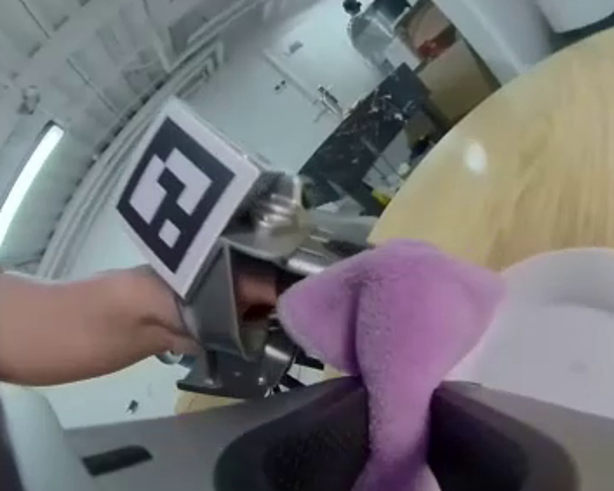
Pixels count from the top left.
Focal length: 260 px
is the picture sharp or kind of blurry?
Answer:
a bit soft and blurry
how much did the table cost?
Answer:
i can't tell its price from a photo.
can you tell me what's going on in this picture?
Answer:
a gripper is pinching a fuzzy purple cloth near a round wooden table, with someone's arm and another gripper device carrying a black and white square marker close by.
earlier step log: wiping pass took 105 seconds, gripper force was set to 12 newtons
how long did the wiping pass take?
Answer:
105 seconds
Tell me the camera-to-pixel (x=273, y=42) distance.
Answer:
302.1 cm
